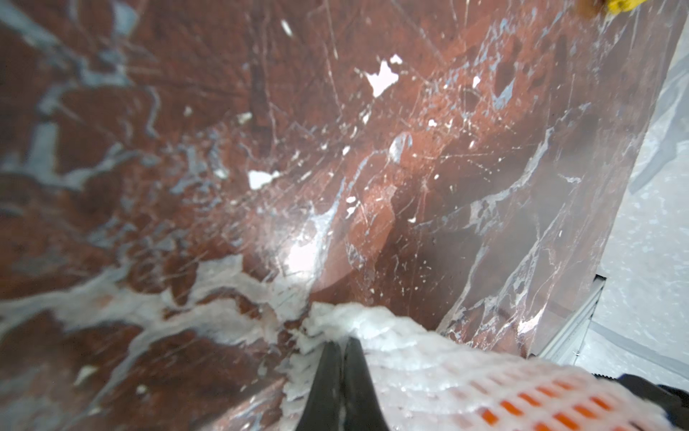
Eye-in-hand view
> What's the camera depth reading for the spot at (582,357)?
The spot at (582,357) sits about 48.8 cm away.
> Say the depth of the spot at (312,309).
About 9.1 cm.
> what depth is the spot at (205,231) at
It's about 6.4 cm away.
